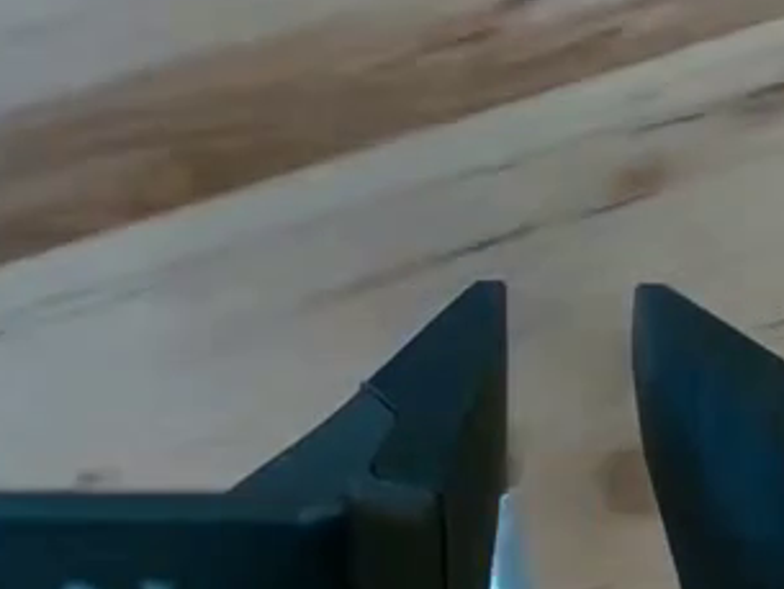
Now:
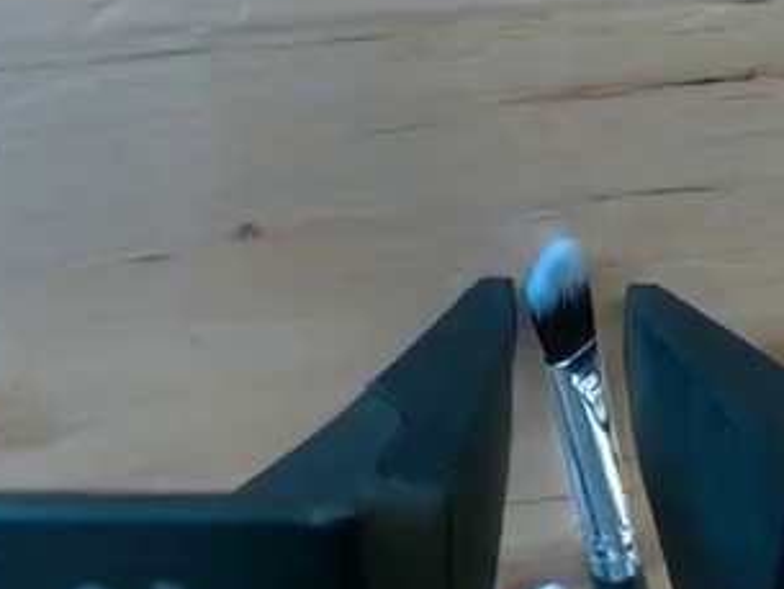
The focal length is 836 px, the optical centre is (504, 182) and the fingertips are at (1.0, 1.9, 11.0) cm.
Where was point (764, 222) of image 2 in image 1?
[560, 356]
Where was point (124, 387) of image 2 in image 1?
out of view
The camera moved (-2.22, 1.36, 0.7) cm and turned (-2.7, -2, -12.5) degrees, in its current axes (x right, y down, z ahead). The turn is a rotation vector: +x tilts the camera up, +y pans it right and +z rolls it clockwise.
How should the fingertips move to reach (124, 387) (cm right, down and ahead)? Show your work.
Match in image 1: out of view, so can't triangulate
Estimated depth ≈ 9.9 cm
Right of the camera = (x − centre x) × depth / focal length = (124 − 504) × 9.9 / 836 = -4.5 cm
Down from the camera = (y − centre y) × depth / focal length = (387 − 182) × 9.9 / 836 = 2.4 cm
From the fingertips = (right, down, depth) − fingertips = (-4.5, 2.4, 9.9) − (1.0, 1.9, 11.0) = (-5.5, 0.5, -1.1) cm
Would the fingertips close on that exact spot? no
